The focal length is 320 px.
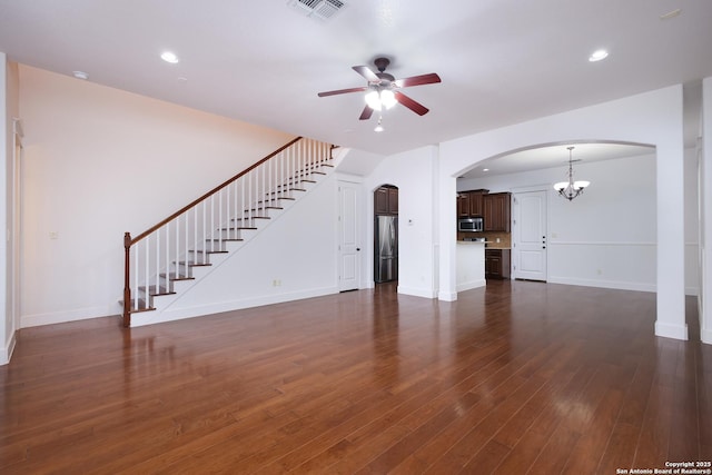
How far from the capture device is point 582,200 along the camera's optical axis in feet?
25.5

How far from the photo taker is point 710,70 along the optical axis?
335 centimetres

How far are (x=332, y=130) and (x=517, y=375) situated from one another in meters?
4.26

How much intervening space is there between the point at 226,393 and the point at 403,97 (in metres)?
3.04

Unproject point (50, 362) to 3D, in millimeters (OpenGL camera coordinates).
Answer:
(-3006, -1226, -3107)

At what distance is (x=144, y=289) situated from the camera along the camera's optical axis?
16.3 ft

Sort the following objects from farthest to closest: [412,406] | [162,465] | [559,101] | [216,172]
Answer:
[216,172] > [559,101] > [412,406] > [162,465]

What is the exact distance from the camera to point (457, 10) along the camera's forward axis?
2406 mm

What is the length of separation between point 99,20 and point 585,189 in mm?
9250

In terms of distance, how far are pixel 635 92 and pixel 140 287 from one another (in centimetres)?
740

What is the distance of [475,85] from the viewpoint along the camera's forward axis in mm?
3625

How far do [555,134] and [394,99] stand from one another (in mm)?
2896

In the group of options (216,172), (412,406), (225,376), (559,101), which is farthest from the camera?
(216,172)

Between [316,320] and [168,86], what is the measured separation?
351cm

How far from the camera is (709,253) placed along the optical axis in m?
3.52

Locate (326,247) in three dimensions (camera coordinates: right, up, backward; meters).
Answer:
(-0.63, -0.22, -6.79)

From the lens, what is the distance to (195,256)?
530cm

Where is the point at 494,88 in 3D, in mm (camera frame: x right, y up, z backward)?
(1625, 1749, -3705)

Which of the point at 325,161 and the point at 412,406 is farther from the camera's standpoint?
the point at 325,161

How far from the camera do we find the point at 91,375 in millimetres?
2834

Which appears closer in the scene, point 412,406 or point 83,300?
point 412,406

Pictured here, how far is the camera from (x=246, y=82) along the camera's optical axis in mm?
3576

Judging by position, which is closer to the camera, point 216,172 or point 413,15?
point 413,15
